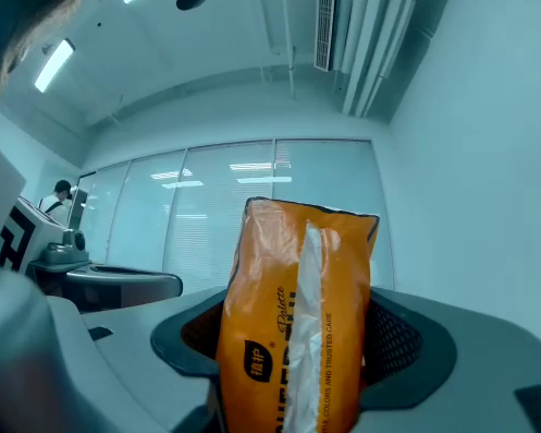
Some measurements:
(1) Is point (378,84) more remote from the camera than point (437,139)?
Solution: yep
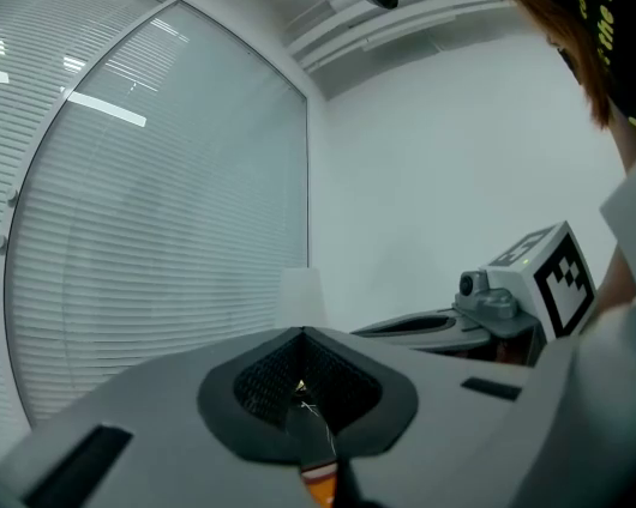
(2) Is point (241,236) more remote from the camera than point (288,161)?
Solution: nope
